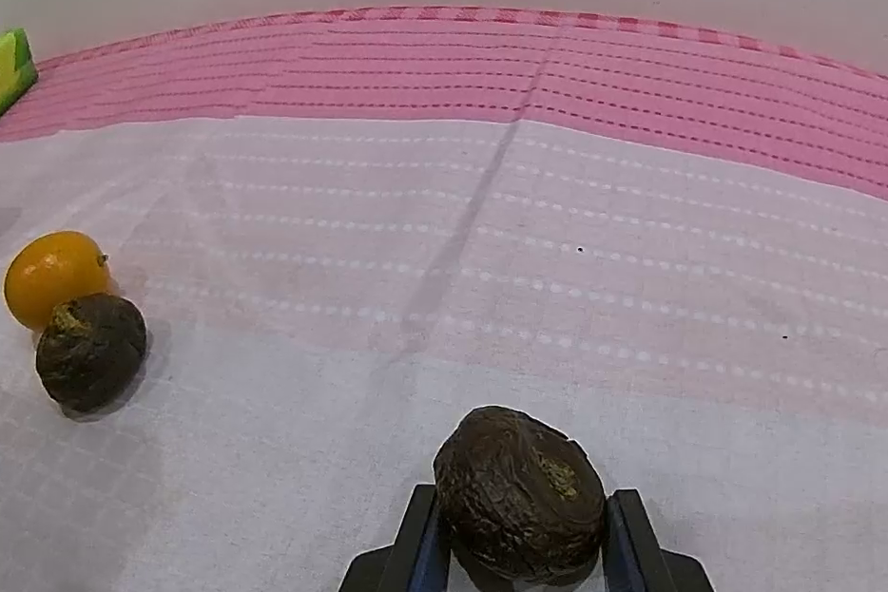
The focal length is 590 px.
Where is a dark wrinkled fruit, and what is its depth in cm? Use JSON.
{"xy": [519, 495], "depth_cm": 10.6}
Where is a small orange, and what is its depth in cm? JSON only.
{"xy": [60, 268], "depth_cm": 14.0}
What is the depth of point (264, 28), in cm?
33.9
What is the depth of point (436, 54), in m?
0.29
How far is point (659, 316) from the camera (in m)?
0.17
